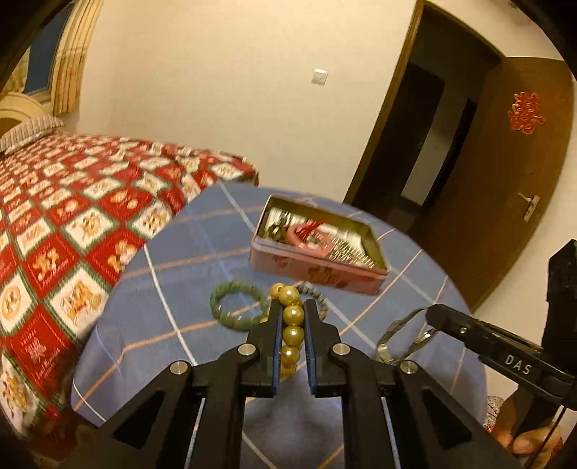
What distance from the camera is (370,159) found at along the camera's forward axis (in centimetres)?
136.2

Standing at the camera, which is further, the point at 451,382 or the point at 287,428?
the point at 451,382

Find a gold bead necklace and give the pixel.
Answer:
[291, 315]

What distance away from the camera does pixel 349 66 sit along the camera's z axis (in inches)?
40.04

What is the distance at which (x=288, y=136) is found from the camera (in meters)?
1.352

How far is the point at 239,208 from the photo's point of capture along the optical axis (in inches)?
15.58

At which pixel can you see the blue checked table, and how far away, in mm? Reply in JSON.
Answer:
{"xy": [188, 252], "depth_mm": 273}

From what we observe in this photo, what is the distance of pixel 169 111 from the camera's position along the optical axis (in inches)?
51.08

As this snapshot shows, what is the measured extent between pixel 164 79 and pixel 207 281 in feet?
6.076

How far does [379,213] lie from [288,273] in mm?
2623

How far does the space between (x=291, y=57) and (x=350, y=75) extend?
394 mm

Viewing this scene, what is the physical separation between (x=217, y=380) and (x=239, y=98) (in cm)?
161.3

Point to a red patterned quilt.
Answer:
(65, 224)

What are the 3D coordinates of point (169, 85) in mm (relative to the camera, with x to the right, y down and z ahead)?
(-935, -1256, 1170)

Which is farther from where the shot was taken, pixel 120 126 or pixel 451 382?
pixel 120 126

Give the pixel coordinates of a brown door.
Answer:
[511,188]

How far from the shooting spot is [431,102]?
2091 millimetres

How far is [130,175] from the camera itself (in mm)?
381

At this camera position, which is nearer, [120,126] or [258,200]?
[258,200]

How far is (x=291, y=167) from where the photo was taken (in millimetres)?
1476

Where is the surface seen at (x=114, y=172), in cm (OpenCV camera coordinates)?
(-42.3, -18.1, 38.3)
